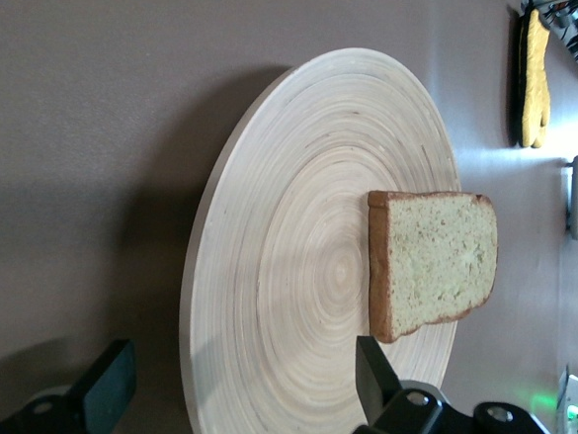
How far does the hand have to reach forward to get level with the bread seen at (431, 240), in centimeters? 14.9 centimeters
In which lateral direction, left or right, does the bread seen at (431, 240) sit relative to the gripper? Right
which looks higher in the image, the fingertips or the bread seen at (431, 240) The bread seen at (431, 240)
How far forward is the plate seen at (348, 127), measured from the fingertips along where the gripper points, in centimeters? 10.8 centimeters
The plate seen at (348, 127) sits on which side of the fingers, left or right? Right
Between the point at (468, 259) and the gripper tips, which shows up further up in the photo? The point at (468, 259)
